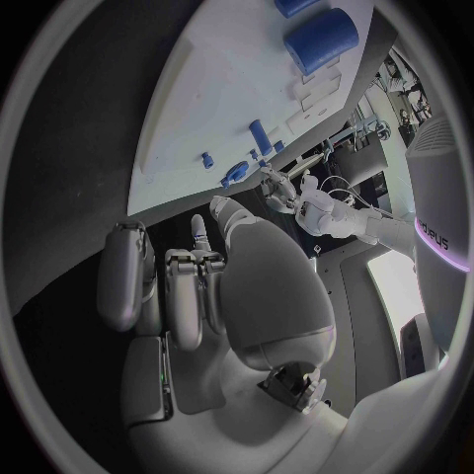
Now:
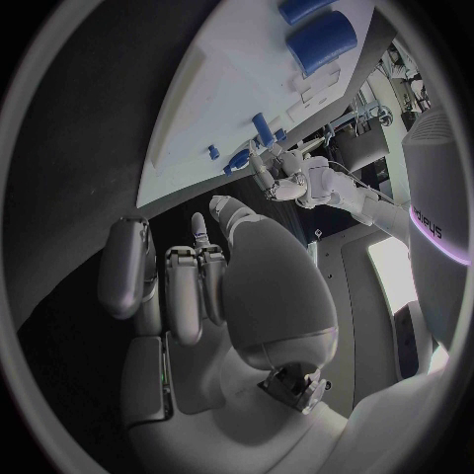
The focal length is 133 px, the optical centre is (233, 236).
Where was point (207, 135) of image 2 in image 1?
[200, 141]
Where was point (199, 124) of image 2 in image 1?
[190, 127]
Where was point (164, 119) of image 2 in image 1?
[151, 119]
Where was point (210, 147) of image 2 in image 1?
[204, 154]
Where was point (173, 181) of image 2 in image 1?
[166, 190]
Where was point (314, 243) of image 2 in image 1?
[313, 259]
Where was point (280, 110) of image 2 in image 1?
[280, 120]
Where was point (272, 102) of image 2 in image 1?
[270, 109]
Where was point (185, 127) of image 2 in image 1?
[174, 129]
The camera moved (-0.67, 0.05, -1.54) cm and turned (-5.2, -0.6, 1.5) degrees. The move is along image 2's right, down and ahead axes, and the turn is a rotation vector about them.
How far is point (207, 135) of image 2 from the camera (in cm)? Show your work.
In image 1: (200, 141)
Lens distortion: too large to triangulate
Depth by eye ≈ 13.1 cm
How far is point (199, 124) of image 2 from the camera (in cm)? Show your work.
In image 1: (190, 127)
Lens distortion: too large to triangulate
Depth by eye ≈ 10.6 cm
